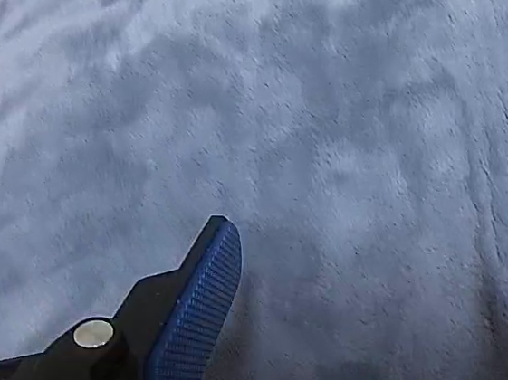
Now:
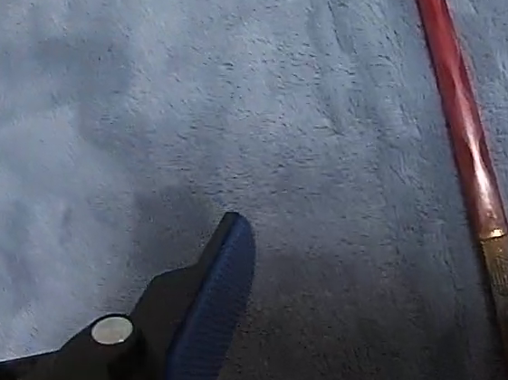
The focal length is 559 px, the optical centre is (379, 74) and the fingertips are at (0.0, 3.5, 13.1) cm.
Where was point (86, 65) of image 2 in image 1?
[277, 251]
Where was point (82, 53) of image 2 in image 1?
[273, 239]
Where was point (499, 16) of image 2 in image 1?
out of view
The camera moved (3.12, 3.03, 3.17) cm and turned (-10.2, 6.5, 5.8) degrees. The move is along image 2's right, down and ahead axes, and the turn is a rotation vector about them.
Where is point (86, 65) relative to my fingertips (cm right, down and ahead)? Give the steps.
In image 1: (277, 251)
Lens distortion: too large to triangulate
Estimated depth ≈ 13.1 cm
Right of the camera ≈ -7.6 cm
Down from the camera ≈ -0.2 cm
Offset = (right, down, depth) − fingertips = (-7.6, -0.2, 13.1) − (0.0, 3.5, 13.1) = (-7.6, -3.7, 0.0) cm
Is that point where the fingertips would close? no
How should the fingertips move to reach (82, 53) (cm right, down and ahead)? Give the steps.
In image 1: (273, 239)
Lens distortion: too large to triangulate
Estimated depth ≈ 13.2 cm
Right of the camera ≈ -7.8 cm
Down from the camera ≈ -0.5 cm
Offset = (right, down, depth) − fingertips = (-7.8, -0.5, 13.2) − (0.0, 3.5, 13.1) = (-7.8, -4.0, 0.1) cm
Is that point where the fingertips would close? no
